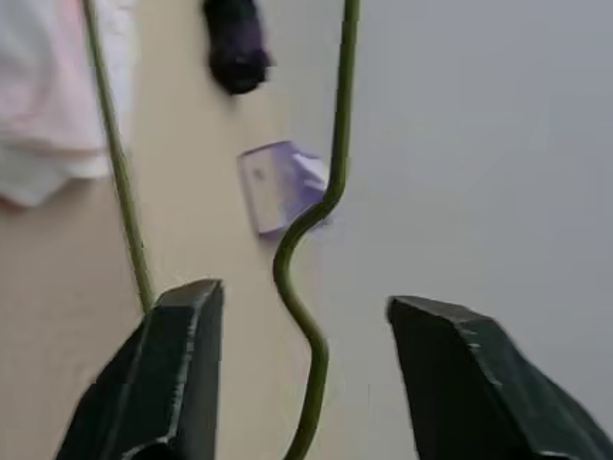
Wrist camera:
If I'm looking through this camera, how far away is point x=200, y=91, in metres? Round it.
about 0.56 m
Verify: point x=169, y=338 has smaller depth from the camera than point x=251, y=222.
yes
Measure point x=251, y=222 to point x=295, y=194, straight line. Report lengths in metres. Round it.
about 0.06 m
please estimate depth for point x=535, y=414
Report lengths in metres. Round it.
about 0.06 m
